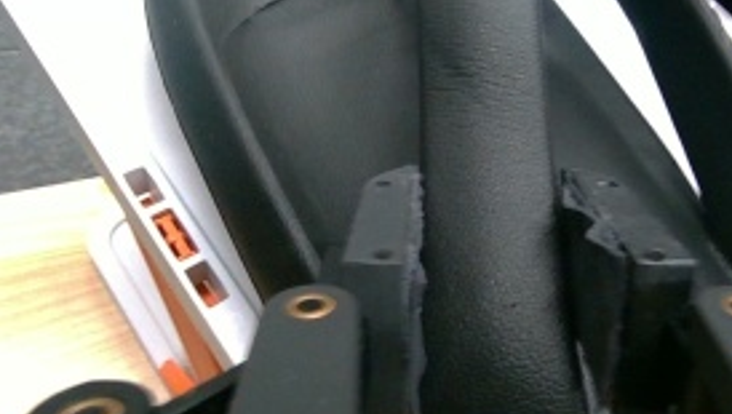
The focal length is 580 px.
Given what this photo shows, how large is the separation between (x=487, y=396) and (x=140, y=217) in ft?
0.23

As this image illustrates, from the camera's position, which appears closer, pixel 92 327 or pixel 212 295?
pixel 212 295

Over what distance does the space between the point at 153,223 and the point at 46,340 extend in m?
0.20

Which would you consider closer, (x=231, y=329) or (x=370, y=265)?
(x=370, y=265)

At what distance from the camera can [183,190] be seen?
0.386 ft

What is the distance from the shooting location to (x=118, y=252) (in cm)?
29.2

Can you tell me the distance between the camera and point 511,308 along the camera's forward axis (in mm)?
89

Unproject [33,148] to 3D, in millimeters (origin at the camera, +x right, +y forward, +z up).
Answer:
(-542, 1018, 97)

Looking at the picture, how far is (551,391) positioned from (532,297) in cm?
1.4

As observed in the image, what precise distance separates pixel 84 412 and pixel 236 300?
0.147 feet

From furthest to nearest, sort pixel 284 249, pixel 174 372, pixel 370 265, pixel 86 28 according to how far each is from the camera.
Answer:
pixel 174 372, pixel 86 28, pixel 284 249, pixel 370 265

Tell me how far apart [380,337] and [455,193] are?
33mm

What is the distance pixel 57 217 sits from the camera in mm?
303

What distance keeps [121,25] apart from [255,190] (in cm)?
7.4

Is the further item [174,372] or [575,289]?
[174,372]

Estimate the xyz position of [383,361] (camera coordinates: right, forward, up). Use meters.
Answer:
(0.002, 0.077, -0.020)

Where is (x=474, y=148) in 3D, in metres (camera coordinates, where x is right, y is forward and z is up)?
(0.019, 0.102, 0.010)

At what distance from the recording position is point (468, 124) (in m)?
0.10

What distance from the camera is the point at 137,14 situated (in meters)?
0.15

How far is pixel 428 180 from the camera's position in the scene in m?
0.10

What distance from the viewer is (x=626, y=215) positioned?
85 millimetres

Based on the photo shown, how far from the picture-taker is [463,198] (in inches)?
3.86

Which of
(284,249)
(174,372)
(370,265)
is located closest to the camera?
(370,265)
